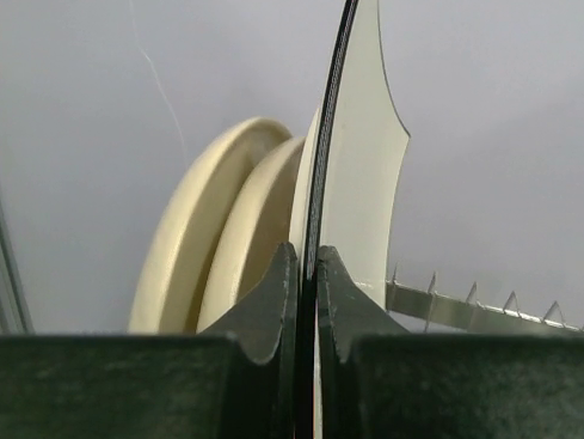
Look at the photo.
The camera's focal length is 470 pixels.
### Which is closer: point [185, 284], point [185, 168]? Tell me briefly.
Closer: point [185, 284]

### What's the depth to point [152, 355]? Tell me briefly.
I'd estimate 3 centimeters.

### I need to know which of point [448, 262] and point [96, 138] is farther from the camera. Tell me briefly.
Point [448, 262] is further away.

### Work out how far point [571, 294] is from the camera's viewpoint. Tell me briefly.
Estimated at 65 centimeters.

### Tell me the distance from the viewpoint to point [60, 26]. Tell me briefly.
Roughly 43 centimeters from the viewpoint.

